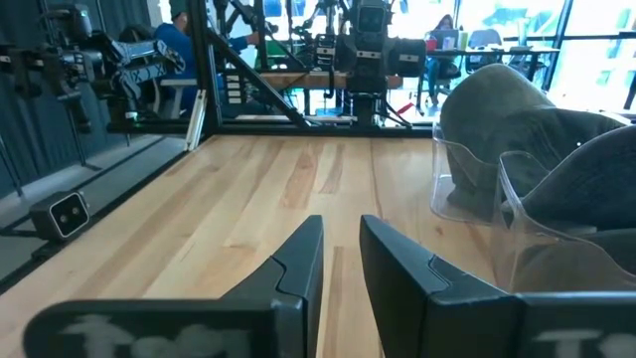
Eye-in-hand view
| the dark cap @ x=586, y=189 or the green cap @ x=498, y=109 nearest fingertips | The dark cap |
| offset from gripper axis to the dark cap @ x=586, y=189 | 6.8 inches right / 1.1 inches down |
